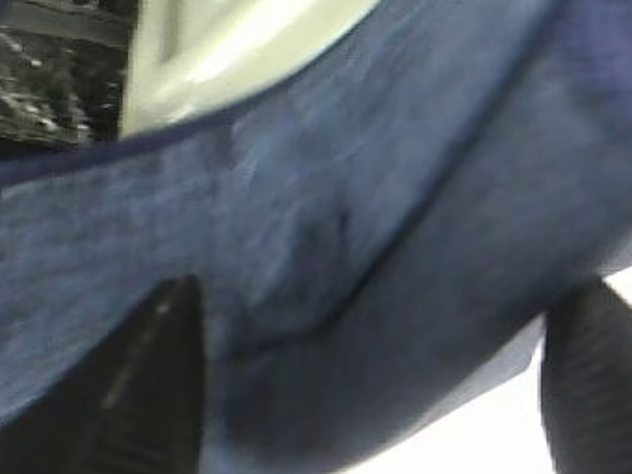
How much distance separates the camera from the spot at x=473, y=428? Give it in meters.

approximately 0.311 meters

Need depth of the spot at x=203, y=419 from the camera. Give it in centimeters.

approximately 12.5 centimeters

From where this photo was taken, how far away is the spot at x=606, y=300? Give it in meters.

approximately 0.105 meters

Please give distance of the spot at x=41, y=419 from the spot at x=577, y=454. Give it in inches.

approximately 2.3 inches

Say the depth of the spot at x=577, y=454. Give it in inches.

approximately 4.1 inches

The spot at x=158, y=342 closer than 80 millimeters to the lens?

no

